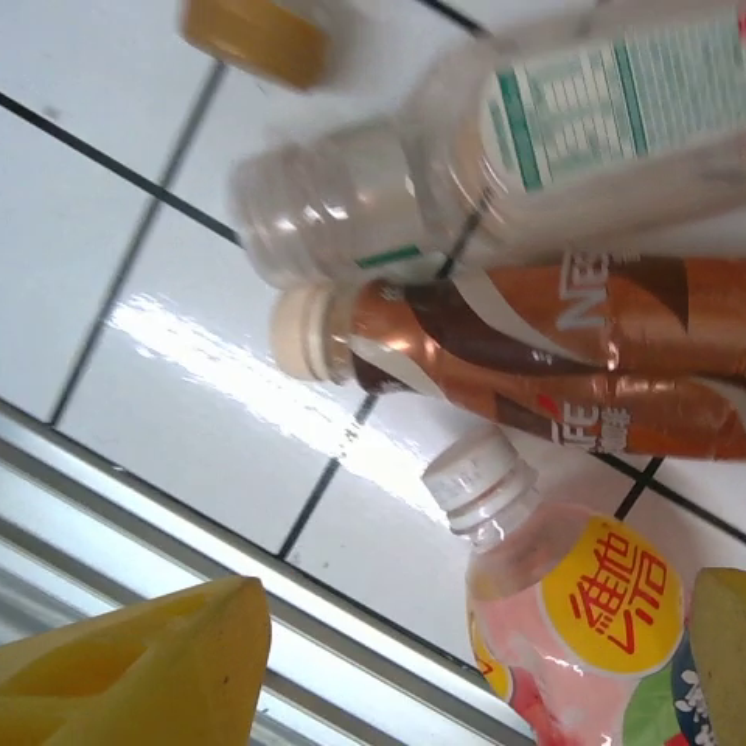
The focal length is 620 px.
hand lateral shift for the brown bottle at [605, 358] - Right 34 mm.
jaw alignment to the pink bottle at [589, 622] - Right 32 mm, down 61 mm.
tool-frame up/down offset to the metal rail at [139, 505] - Down 75 mm.
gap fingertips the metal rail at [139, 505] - 190 mm.
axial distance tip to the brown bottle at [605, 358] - 75 mm.
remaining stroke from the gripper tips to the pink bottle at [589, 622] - 51 mm.
